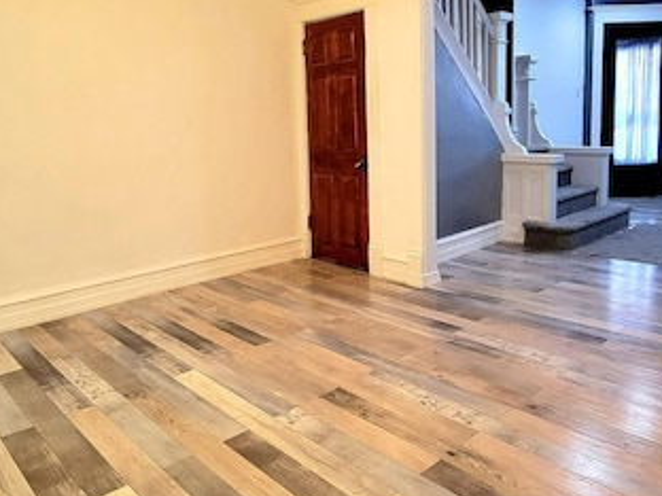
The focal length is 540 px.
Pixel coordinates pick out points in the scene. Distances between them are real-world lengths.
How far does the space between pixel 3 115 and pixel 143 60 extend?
1.09m

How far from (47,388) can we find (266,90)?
303cm

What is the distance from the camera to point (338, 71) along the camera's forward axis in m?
4.67

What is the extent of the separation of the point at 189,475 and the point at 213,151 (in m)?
2.88

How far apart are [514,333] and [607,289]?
1.28 metres

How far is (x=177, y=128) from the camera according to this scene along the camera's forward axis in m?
4.21

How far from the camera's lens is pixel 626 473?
2267mm

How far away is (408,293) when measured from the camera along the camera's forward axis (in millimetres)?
4302

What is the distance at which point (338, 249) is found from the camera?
5.13 metres

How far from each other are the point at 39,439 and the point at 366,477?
140cm

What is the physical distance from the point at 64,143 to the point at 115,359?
5.16 feet

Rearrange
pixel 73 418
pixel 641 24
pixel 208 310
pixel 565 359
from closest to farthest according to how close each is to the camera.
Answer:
pixel 73 418 < pixel 565 359 < pixel 208 310 < pixel 641 24

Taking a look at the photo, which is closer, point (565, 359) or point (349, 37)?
point (565, 359)

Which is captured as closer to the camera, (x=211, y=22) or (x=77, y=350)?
(x=77, y=350)

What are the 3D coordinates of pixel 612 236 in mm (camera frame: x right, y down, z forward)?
(2920, -187, 6066)

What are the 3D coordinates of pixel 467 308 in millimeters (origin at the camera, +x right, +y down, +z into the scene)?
(915, 375, 3950)

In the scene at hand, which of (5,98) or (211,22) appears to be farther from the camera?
(211,22)

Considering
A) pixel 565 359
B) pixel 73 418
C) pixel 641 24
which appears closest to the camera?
pixel 73 418

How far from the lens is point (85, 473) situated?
2202 millimetres

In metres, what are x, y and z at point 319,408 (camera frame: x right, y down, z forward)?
(-0.07, 0.72, 2.69)

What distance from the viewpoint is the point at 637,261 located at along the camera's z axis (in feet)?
16.7

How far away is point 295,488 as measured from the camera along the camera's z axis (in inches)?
84.8

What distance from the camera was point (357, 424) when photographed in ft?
8.39
